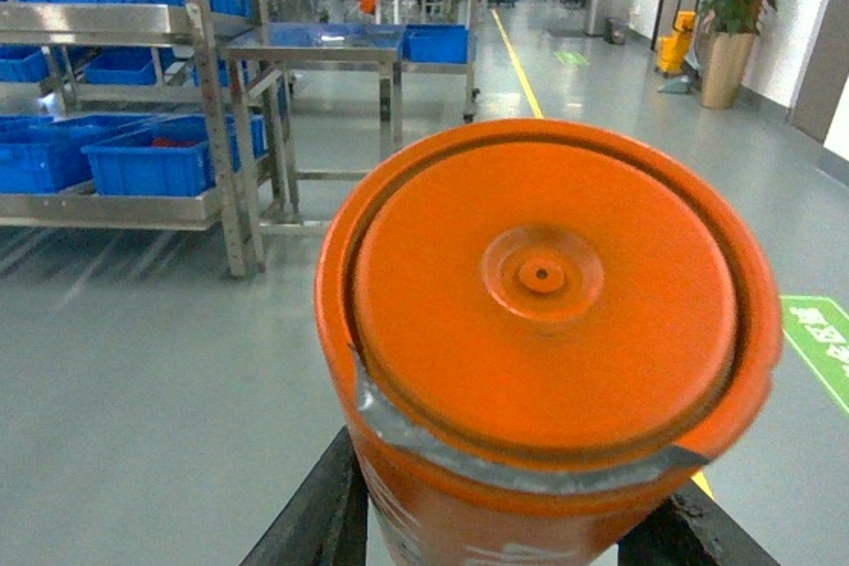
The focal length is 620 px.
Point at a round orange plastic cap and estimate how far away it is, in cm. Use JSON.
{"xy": [537, 357], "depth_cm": 6.3}
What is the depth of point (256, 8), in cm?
227.6
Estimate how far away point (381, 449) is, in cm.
6.2
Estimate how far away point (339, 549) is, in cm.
7.7
